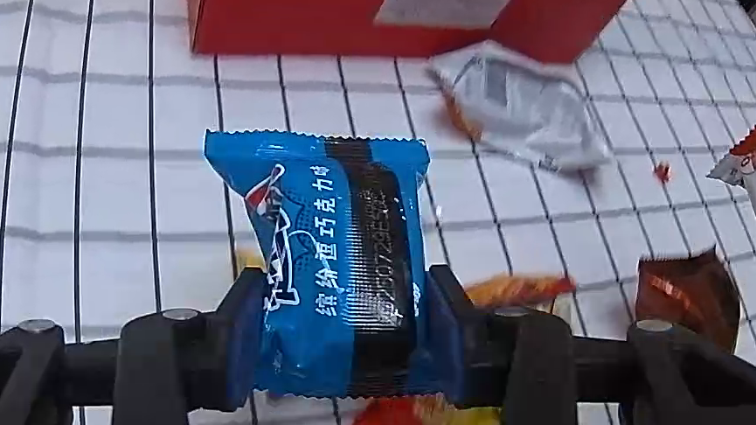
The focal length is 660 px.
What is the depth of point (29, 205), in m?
0.29
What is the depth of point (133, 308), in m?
0.28
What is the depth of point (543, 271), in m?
0.36
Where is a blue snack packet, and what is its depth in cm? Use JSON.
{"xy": [335, 212], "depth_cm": 15.0}
